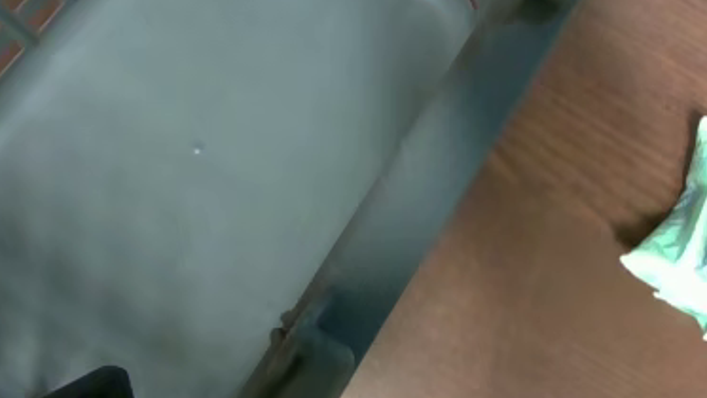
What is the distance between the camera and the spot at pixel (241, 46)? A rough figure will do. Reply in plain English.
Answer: The estimated depth of the spot at pixel (241, 46) from the camera is 16 in.
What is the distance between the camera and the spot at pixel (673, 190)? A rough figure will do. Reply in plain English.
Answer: The estimated depth of the spot at pixel (673, 190) from the camera is 16 in.
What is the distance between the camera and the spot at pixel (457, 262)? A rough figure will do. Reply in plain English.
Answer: The estimated depth of the spot at pixel (457, 262) from the camera is 16 in.
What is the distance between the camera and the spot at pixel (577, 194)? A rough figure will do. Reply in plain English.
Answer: The estimated depth of the spot at pixel (577, 194) from the camera is 16 in.
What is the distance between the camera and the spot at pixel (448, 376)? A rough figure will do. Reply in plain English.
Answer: The estimated depth of the spot at pixel (448, 376) from the camera is 15 in.
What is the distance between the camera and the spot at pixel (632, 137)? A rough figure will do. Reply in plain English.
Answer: The estimated depth of the spot at pixel (632, 137) from the camera is 16 in.
